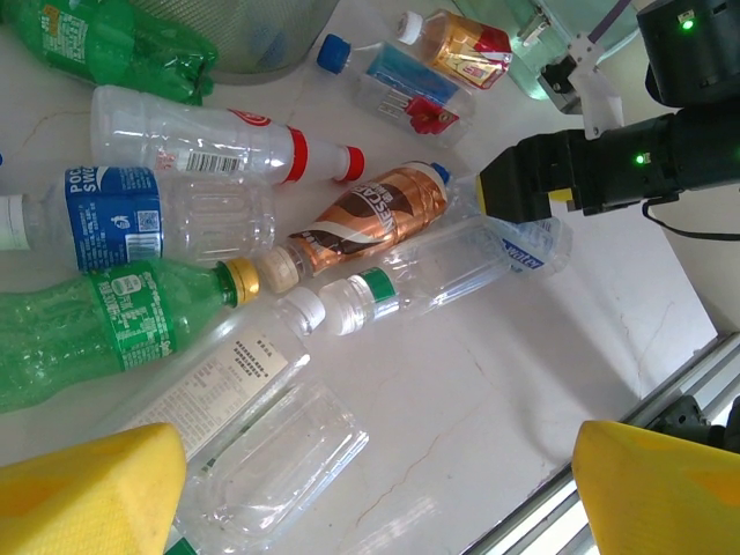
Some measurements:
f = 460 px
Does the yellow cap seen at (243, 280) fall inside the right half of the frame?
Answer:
no
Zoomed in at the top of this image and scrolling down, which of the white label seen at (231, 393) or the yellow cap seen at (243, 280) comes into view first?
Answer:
the yellow cap
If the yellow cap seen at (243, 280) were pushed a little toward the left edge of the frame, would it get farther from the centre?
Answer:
yes
